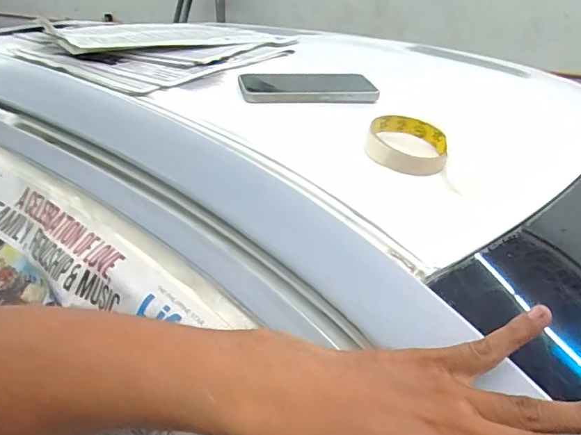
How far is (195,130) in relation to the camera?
18.12 inches

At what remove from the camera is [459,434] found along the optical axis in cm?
22.6

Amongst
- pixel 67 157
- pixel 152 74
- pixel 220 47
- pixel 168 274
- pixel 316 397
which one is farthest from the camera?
pixel 220 47

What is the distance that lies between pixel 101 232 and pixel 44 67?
338mm

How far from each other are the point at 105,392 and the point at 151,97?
14.58 inches

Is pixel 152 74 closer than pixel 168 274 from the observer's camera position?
No

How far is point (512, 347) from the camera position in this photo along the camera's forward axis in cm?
25.0

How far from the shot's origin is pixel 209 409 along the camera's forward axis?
232 mm

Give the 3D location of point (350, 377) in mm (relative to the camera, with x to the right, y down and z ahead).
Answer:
(32, 84, 240)

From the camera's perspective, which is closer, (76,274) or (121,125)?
(76,274)

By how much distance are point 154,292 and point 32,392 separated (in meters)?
0.121

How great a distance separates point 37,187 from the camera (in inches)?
18.60

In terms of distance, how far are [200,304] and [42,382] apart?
120mm

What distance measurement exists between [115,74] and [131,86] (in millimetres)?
55

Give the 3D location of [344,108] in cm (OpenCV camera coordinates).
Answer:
(6.6, -13.3, 55.6)

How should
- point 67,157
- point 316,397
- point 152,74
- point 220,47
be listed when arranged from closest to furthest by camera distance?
point 316,397
point 67,157
point 152,74
point 220,47

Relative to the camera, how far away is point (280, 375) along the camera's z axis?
23.5 cm

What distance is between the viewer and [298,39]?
86.9 cm

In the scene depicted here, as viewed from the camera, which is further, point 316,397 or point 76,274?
point 76,274

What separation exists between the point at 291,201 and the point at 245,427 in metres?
0.212

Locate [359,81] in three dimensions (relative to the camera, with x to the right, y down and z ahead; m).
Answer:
(0.087, -0.172, 0.577)

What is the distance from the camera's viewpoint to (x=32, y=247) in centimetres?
45.1

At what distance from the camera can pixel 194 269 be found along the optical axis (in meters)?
0.359
